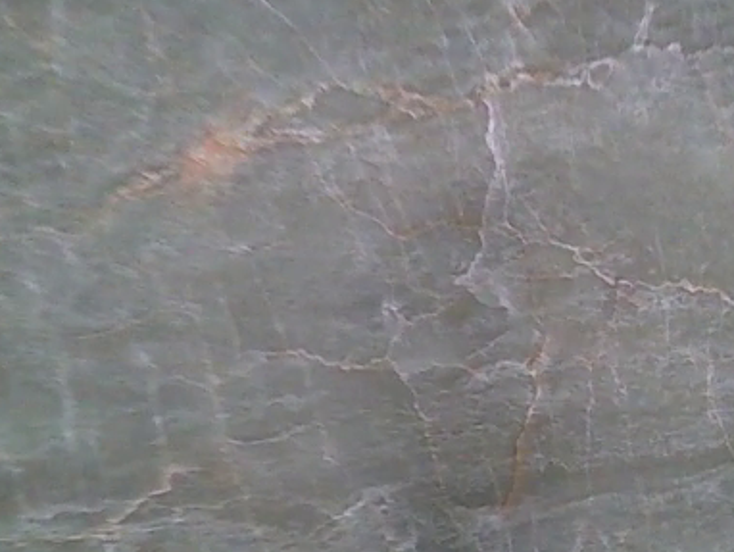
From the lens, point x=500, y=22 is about 0.161 m away.
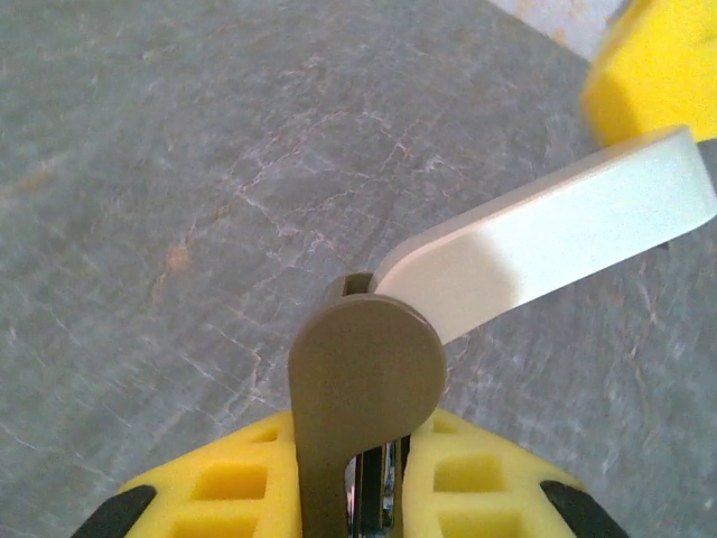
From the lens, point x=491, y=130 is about 0.397 m away.
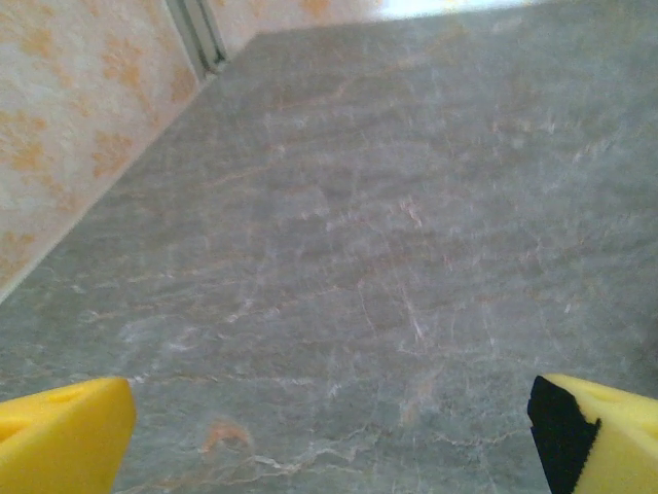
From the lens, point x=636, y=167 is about 0.209 m away.
